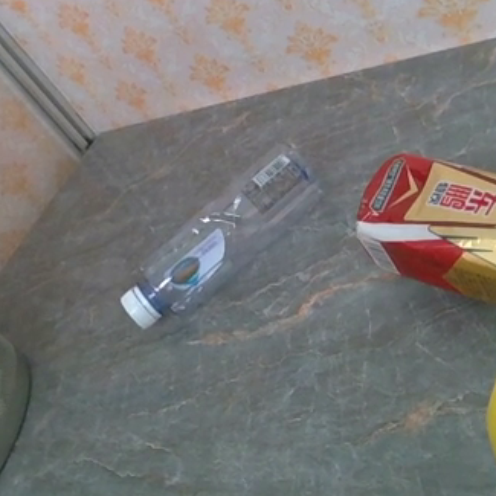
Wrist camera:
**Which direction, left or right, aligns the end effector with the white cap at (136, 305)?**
left

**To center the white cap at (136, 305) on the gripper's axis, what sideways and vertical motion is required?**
left 0.043 meters; down 0.223 meters

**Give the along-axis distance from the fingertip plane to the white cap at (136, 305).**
0.297 meters

